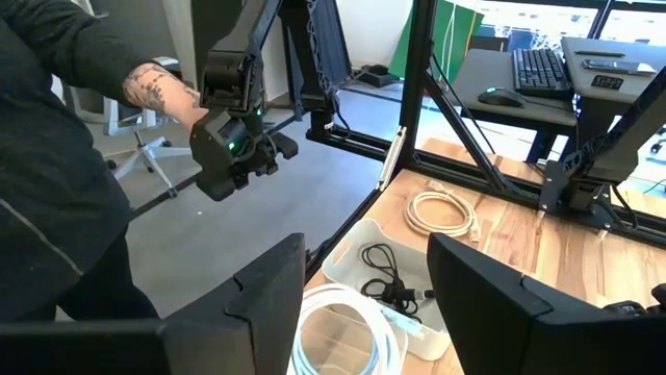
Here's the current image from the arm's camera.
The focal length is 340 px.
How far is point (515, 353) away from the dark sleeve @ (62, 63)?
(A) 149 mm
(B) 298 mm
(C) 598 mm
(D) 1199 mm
(C) 598 mm
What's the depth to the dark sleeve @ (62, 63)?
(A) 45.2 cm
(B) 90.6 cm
(A) 45.2 cm
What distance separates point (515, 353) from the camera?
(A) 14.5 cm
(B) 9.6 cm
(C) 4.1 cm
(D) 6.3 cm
(D) 6.3 cm
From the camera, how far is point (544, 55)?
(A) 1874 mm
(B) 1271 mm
(B) 1271 mm
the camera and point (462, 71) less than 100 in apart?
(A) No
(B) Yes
(B) Yes
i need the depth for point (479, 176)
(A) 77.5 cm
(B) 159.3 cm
(A) 77.5 cm
